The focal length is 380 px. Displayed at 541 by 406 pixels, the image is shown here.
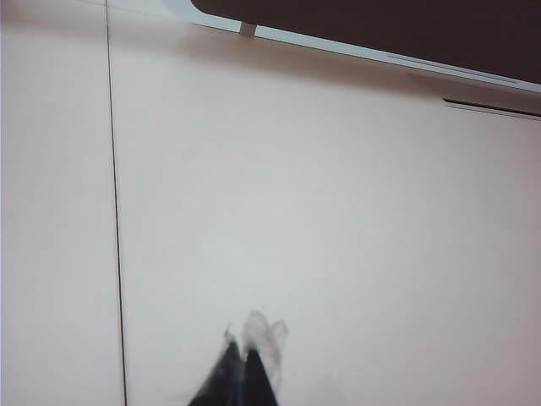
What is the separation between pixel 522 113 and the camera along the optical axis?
72.9 cm

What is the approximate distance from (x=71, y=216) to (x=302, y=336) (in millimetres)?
165

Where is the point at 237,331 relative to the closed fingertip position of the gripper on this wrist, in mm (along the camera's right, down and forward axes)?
(-14, 35, 125)

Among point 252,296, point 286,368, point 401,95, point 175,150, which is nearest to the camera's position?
point 286,368

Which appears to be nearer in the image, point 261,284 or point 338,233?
point 261,284

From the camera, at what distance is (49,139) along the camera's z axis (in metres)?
0.296

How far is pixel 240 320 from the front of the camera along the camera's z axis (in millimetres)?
226

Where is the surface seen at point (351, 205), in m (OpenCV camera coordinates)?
(0.067, 0.001, 0.348)

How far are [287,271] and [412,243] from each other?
129mm

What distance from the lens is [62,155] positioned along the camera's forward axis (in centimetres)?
28.8

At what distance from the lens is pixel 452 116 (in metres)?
0.604

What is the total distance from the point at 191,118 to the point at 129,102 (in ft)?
0.192

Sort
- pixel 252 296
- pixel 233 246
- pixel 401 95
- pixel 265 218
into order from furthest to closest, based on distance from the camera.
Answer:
1. pixel 401 95
2. pixel 265 218
3. pixel 233 246
4. pixel 252 296

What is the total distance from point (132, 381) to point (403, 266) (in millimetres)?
211

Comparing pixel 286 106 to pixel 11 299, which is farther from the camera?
pixel 286 106

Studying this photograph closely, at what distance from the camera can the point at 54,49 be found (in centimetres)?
40.1

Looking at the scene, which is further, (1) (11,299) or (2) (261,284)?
(2) (261,284)

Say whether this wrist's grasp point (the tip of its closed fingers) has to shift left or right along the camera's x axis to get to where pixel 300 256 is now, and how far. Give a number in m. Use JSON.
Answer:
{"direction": "right", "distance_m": 0.026}

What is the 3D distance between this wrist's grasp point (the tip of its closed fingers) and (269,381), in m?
0.123

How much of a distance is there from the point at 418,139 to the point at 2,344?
0.474 meters

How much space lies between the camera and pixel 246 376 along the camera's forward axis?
0.202 m

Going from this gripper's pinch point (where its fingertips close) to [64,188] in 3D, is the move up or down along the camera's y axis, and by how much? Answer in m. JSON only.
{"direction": "up", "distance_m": 0.049}

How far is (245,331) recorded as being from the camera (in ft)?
0.729

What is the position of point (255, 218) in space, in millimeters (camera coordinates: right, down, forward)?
(-17, 11, 298)

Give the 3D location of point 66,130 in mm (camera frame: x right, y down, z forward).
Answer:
(-170, -59, 310)

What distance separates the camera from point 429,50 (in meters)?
0.717

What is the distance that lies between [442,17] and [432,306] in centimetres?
58.7
